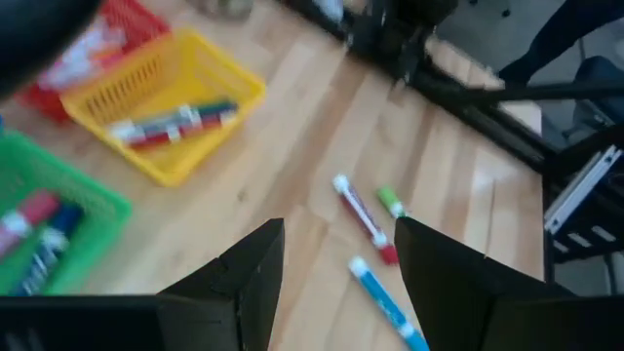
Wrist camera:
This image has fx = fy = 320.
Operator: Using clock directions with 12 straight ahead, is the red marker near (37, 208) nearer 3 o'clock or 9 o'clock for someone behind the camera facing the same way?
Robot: 9 o'clock
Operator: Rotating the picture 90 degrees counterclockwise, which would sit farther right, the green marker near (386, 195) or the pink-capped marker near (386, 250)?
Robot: The pink-capped marker
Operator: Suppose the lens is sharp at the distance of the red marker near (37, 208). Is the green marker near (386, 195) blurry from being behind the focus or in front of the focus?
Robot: Behind the focus
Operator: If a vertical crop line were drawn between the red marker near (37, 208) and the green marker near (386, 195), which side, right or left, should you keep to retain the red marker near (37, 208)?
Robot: Left
